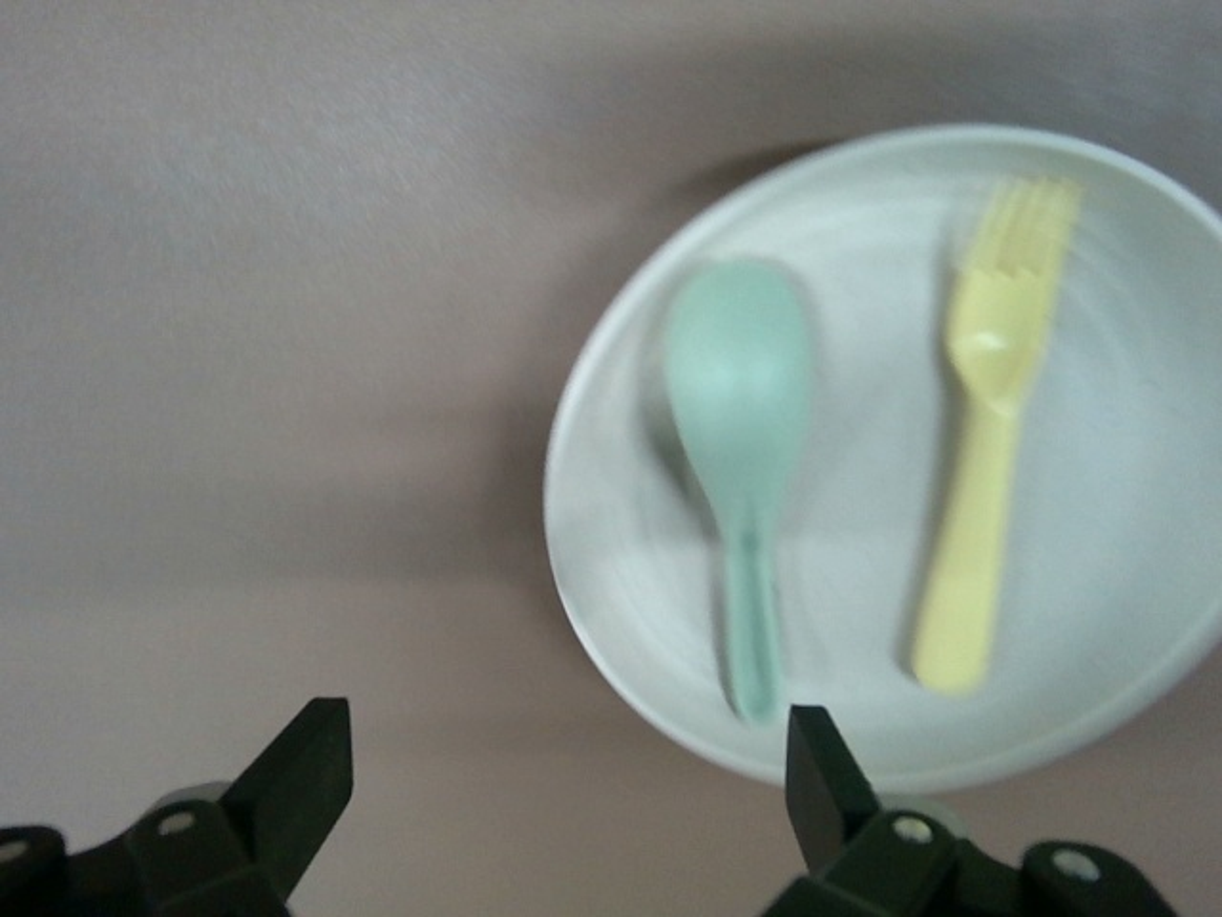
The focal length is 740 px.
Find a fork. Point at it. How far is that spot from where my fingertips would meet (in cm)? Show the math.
Where the fingertips would meet: at (570, 746), depth ≈ 16.4 cm
Fork: at (1003, 300), depth ≈ 19.3 cm
Ahead = object depth - fingertip depth = 19.3 - 16.4 = 2.9 cm
Right of the fingertips ≈ 11.2 cm
Down from the fingertips ≈ -10.6 cm
Distance = √(ahead² + right² + down²) = √(2.9² + 11.2² + (-10.6)²) = 15.7 cm
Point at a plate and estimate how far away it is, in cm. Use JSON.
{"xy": [1114, 574], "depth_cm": 22.9}
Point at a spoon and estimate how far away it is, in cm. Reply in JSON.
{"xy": [736, 354], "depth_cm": 19.6}
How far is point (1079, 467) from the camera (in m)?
0.217
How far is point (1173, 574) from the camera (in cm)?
22.4
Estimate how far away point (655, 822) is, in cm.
27.6
